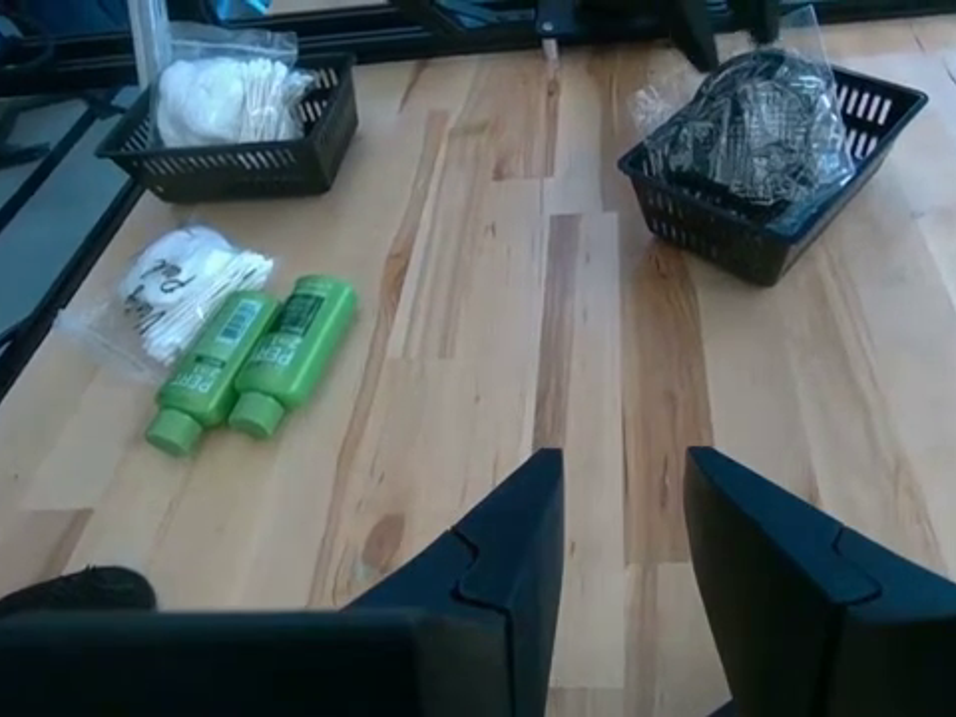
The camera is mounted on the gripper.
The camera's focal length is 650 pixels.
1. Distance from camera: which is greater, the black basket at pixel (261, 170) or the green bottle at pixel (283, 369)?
The black basket
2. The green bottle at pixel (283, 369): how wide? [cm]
3.6 centimetres
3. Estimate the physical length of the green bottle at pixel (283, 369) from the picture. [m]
0.098 metres
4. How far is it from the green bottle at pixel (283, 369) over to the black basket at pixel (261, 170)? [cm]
17.9 centimetres
